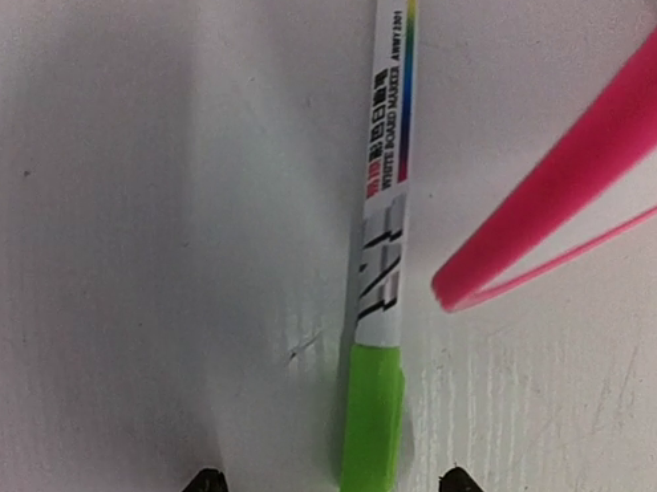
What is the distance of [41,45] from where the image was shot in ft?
0.286

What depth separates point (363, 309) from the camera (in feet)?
0.337

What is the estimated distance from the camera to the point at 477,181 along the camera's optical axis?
4.46 inches

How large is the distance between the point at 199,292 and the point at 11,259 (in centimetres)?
4.6

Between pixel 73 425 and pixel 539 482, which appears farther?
pixel 539 482

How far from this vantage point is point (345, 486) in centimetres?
9.7

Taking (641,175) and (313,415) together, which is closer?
(313,415)

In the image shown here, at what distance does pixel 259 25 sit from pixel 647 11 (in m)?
0.162

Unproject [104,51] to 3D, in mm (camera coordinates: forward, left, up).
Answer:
(91, 53, 46)

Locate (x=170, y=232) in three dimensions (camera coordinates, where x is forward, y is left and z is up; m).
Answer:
(0.095, 0.034, 0.003)

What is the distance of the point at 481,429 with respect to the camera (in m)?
0.112

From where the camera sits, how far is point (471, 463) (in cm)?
11.2

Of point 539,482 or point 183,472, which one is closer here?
point 183,472

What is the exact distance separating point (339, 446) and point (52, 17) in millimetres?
128

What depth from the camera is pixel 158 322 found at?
93 mm

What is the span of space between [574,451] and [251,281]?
0.116m

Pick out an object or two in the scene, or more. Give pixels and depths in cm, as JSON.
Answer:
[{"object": "marker", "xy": [385, 200], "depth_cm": 10.0}, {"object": "white table", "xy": [84, 214], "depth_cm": 9.0}]

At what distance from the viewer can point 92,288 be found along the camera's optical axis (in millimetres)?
90
